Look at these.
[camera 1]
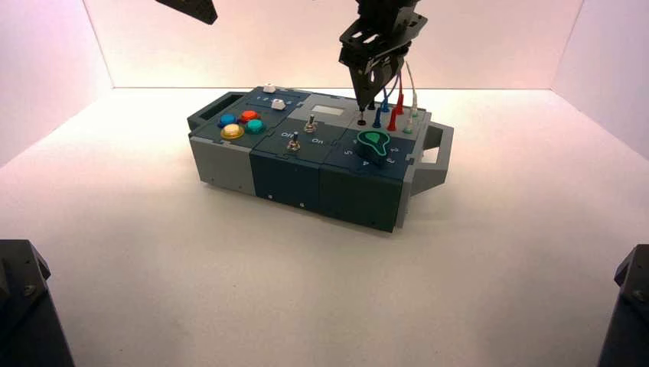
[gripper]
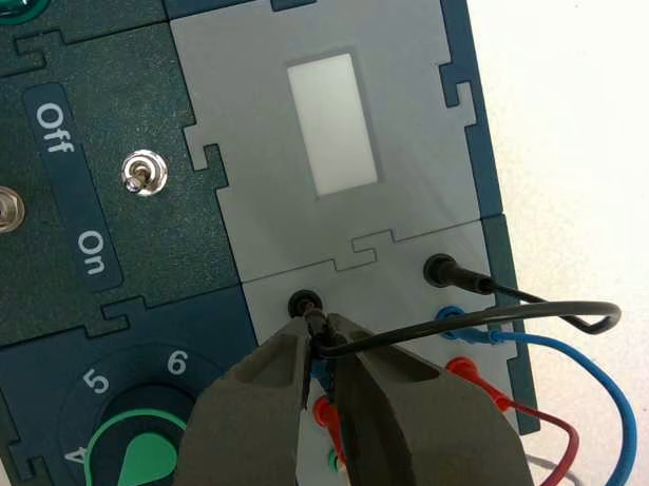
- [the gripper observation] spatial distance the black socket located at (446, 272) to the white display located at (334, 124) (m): 0.071
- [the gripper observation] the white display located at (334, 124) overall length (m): 0.049
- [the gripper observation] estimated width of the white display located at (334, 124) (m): 0.024
